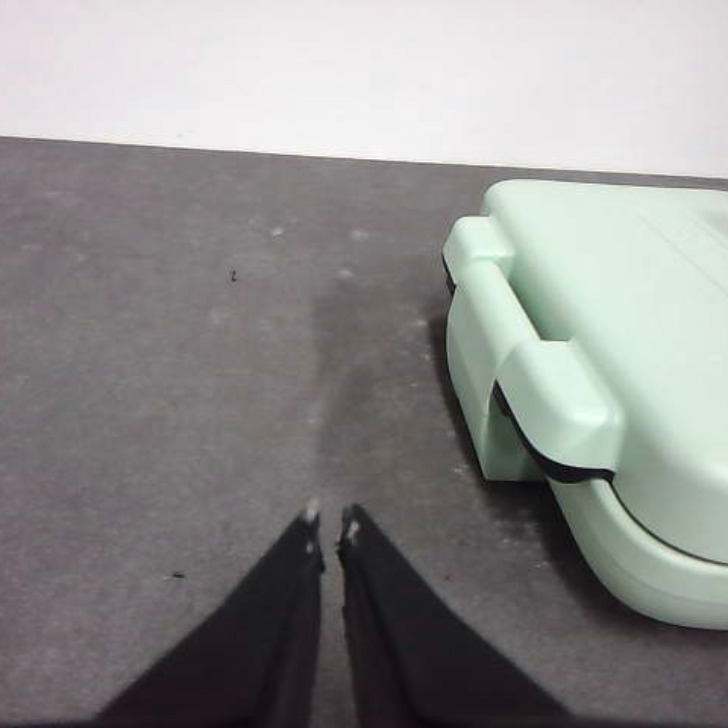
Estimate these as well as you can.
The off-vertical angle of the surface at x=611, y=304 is 87 deg.
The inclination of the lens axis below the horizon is 33 deg.
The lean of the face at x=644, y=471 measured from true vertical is 7 deg.
